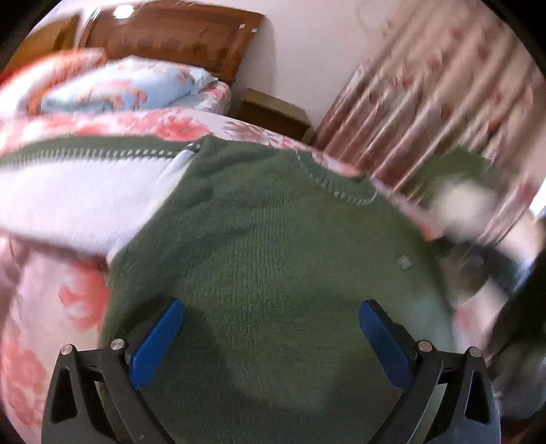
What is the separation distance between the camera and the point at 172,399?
0.071 meters

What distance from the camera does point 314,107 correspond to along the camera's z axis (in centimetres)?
135.6

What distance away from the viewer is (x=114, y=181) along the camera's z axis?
126 mm

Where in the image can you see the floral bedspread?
(40, 342)

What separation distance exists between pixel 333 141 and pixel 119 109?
4.054 feet

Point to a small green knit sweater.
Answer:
[273,259]

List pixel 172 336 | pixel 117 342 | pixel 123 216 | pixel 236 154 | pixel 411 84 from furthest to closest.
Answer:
pixel 411 84 > pixel 236 154 > pixel 123 216 > pixel 172 336 > pixel 117 342

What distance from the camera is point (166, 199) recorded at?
0.142m

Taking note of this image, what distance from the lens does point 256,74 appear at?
3.778 feet

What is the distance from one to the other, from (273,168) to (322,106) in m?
1.501

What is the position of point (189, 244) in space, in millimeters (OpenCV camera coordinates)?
(-53, 5, 130)

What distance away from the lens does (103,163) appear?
128 mm

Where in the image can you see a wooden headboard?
(177, 34)

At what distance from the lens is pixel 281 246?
0.158m

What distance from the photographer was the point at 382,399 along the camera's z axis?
0.102m

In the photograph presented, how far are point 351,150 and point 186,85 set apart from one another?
923mm

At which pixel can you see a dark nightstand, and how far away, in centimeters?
[273, 112], 110.9 centimeters

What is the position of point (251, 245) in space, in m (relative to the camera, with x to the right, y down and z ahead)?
(-0.014, 0.006, 0.148)

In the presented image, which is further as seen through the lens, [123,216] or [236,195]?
[236,195]

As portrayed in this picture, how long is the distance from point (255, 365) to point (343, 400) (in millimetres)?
63

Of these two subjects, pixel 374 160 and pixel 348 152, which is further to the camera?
pixel 348 152
